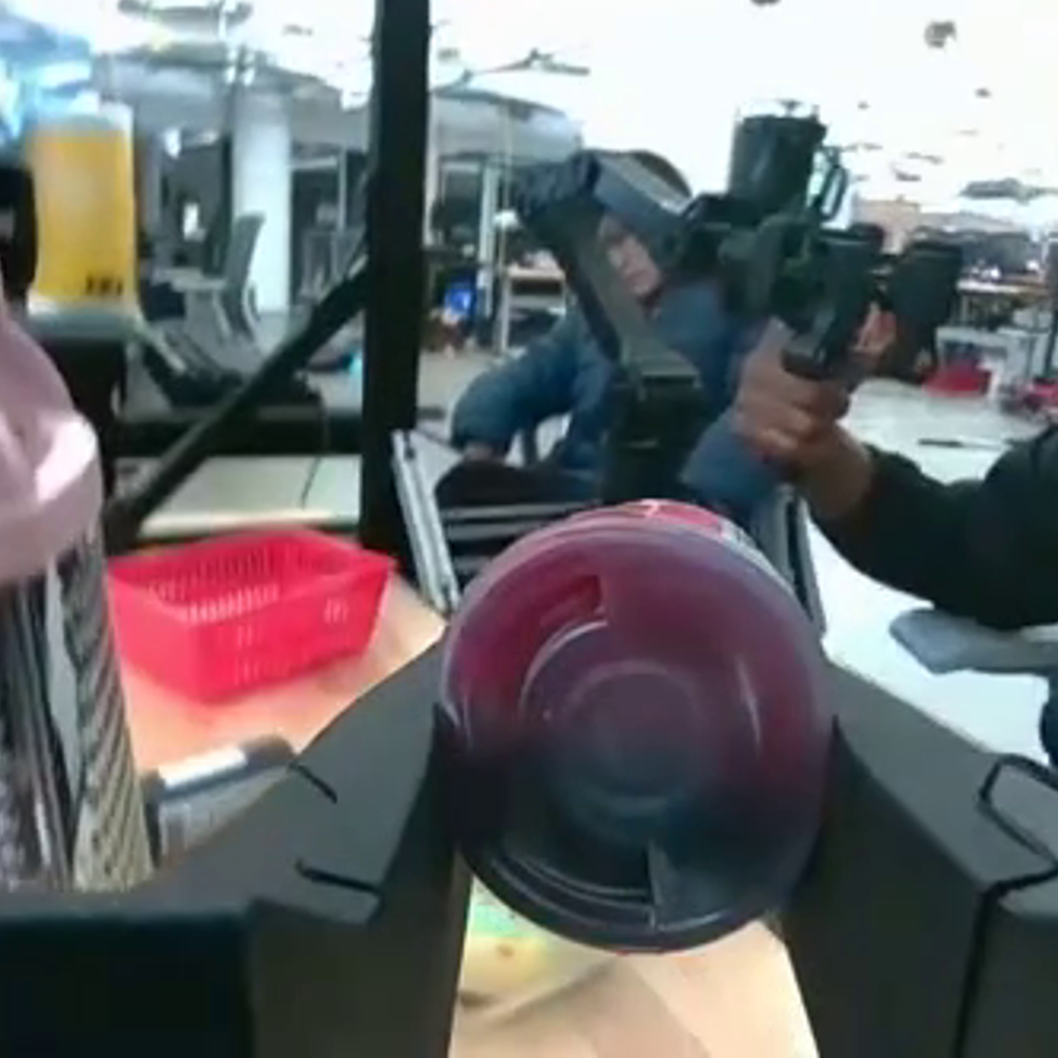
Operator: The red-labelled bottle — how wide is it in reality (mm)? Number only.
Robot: 32
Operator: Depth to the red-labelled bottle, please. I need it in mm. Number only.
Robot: 81
